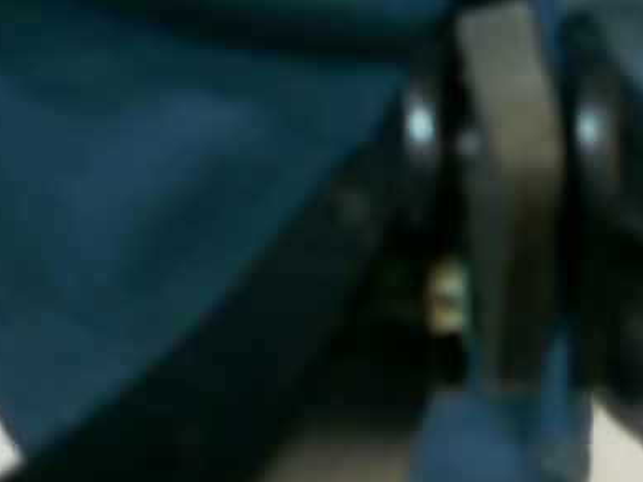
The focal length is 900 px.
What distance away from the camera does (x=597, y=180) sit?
8.5 cm

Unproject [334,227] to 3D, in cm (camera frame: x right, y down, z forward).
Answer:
(0.2, -0.1, 8.3)

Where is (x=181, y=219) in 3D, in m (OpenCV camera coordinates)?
(-0.020, -0.004, 0.146)

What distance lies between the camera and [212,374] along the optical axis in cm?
7.0

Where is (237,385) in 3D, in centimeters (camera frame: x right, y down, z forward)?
(-0.5, 1.0, 6.8)

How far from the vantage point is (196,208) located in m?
0.15

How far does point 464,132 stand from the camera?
9.3cm

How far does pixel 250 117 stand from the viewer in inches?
5.62

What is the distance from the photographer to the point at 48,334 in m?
0.15

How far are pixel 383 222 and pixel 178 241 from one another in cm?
6.9

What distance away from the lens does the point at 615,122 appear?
8.6cm

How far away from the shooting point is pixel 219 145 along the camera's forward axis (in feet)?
0.47

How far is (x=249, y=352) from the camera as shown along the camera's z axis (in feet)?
0.23
